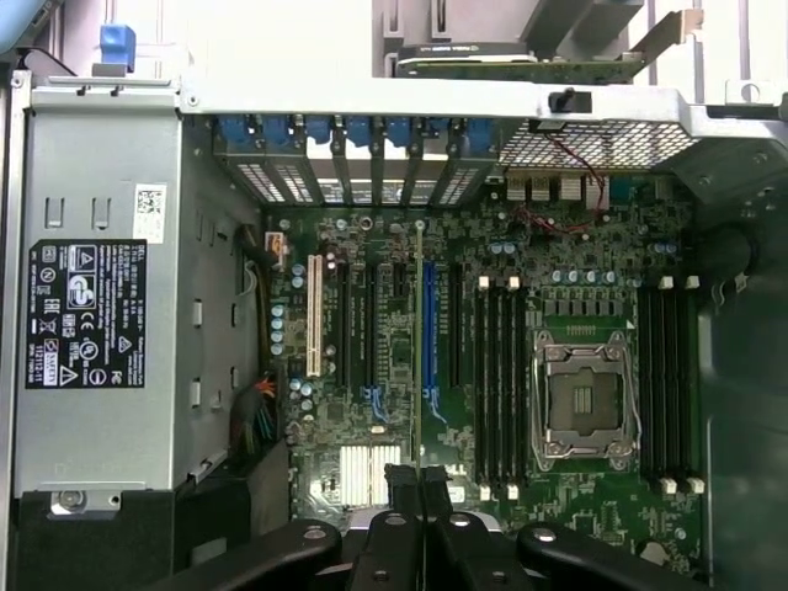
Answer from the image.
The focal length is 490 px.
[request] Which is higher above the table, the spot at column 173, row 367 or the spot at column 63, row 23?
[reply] The spot at column 173, row 367.
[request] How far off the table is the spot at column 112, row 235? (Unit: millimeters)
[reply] Approx. 148 millimetres.
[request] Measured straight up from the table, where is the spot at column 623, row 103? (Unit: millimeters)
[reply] Approx. 159 millimetres.
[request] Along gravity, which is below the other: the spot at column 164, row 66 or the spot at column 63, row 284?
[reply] The spot at column 164, row 66.
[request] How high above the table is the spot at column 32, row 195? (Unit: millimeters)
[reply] Approx. 150 millimetres.
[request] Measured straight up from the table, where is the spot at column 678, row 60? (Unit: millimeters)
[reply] Approx. 0 millimetres.
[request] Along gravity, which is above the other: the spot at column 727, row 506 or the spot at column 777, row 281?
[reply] The spot at column 777, row 281.
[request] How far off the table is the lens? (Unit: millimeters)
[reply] Approx. 356 millimetres.
